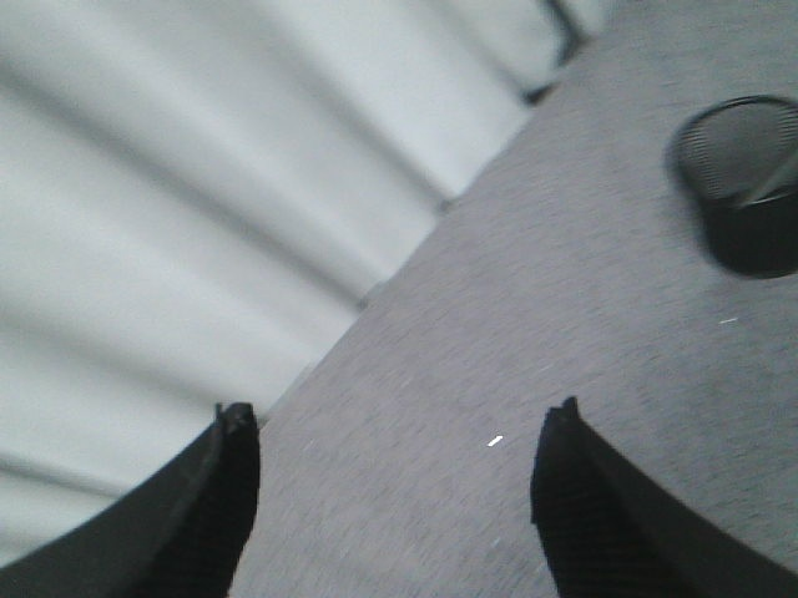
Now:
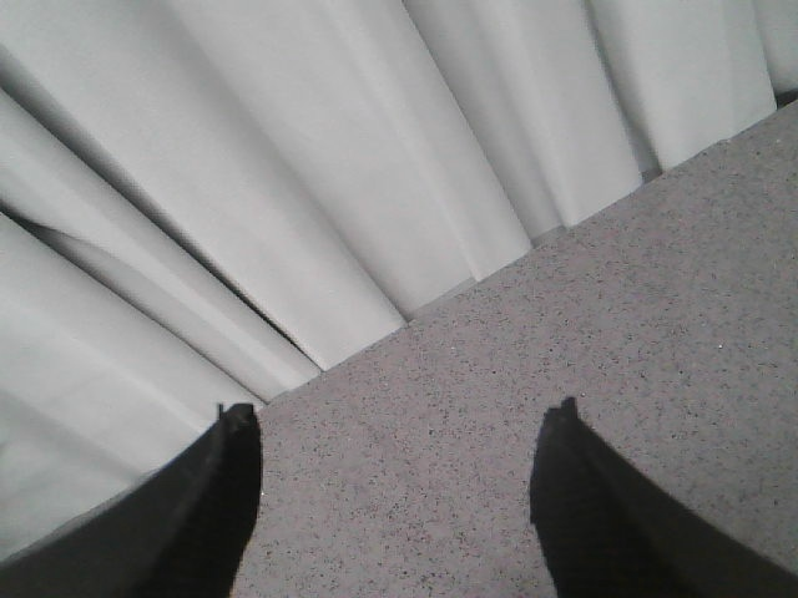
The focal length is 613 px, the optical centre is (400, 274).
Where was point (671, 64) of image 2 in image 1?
[412, 101]
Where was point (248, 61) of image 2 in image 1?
out of view
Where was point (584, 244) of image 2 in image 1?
[400, 292]
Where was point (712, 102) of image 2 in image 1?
[468, 123]
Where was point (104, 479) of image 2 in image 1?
out of view
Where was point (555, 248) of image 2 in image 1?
[375, 304]
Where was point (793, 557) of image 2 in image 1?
hidden
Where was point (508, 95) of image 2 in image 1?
[257, 181]
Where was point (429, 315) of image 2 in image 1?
[272, 415]
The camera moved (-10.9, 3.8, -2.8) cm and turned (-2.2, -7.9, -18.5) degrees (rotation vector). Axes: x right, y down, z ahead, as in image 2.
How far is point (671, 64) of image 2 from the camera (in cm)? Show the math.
In image 1: (412, 101)
Lens distortion: small
Corrected for the turn = (412, 101) rotated by (2.2, 7.9, 18.5) degrees = (557, 99)
Disparity in x = 557 − 671 = -114 px
Pixels from centre = 557 − 400 = 157 px
Depth = (focal length × move right − pixels from centre × move ahead) / disparity = (613 × (-10.9) − 157 × (-2.8)) / (-114) = (-6681.7 − (-439.6)) / (-114) = -6242.1 / (-114) = 54.8 cm
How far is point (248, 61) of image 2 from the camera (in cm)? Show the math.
In image 1: out of view, so can't triangulate
Depth by eye ≈ 47.9 cm
